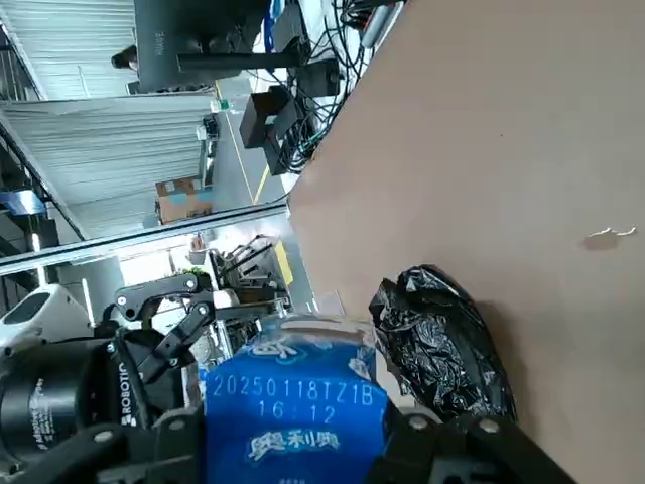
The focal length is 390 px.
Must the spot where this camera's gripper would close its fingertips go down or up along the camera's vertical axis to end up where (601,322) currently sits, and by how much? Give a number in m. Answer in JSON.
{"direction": "down", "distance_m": 0.044}

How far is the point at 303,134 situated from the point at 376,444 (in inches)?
42.88

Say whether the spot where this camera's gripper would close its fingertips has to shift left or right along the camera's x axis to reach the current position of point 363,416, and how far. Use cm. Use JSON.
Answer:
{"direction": "right", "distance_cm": 2.0}

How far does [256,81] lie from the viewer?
1.433 metres

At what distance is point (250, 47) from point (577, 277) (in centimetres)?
97.3

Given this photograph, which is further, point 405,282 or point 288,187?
point 288,187

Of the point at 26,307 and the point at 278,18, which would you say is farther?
the point at 278,18

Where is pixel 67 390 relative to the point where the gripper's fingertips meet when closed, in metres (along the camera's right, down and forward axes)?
(-0.113, 0.015, 0.027)

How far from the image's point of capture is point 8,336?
8.06 inches

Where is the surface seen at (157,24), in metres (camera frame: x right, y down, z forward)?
(-0.401, -0.528, 0.932)

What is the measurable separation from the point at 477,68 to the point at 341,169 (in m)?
0.493

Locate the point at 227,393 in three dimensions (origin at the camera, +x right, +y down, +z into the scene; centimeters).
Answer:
(-2.9, 4.5, 11.5)

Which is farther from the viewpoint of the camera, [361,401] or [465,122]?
[465,122]

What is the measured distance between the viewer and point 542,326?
564 mm

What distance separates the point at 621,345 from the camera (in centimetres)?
47.0

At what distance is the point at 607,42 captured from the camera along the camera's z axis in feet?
1.366

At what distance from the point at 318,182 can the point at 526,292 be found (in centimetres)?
71.8

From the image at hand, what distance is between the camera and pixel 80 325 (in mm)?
249

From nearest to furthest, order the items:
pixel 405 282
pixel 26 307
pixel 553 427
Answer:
pixel 26 307 < pixel 553 427 < pixel 405 282

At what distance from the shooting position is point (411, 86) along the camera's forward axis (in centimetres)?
70.9

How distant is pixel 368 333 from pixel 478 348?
54.6 cm

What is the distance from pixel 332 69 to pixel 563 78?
1.915ft

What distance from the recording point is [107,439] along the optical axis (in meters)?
0.101

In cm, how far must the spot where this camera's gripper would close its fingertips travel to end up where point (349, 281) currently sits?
97.5

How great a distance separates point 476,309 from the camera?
677 mm

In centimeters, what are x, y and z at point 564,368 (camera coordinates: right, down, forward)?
(34.0, 17.6, 54.7)

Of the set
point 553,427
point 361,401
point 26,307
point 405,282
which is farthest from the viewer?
point 405,282
